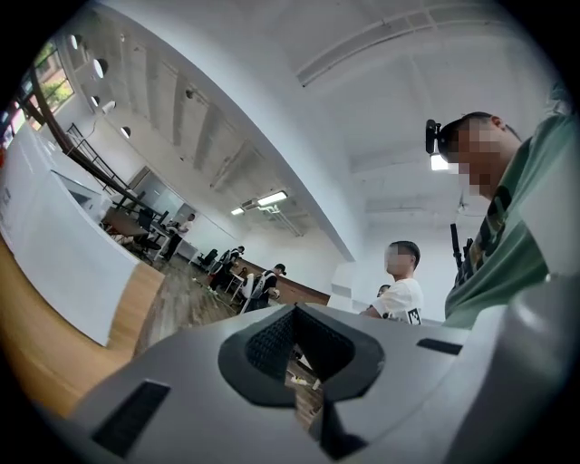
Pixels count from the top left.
The distance between the lens and pixel <178, 275> is 2.87 metres.
The actual distance between pixel <349, 212> and pixel <381, 192> is close to 0.83 metres.
Of the pair pixel <377, 264> and pixel <351, 130>, the one farther out is pixel <377, 264>.
The distance from the camera to pixel <381, 192> is 2.22 metres.
The z-distance from the camera to pixel <198, 262> is 5.18 metres.
The depth of pixel <349, 212> is 2.13 metres.
The camera sees pixel <371, 205> at a depth of 2.49 metres.
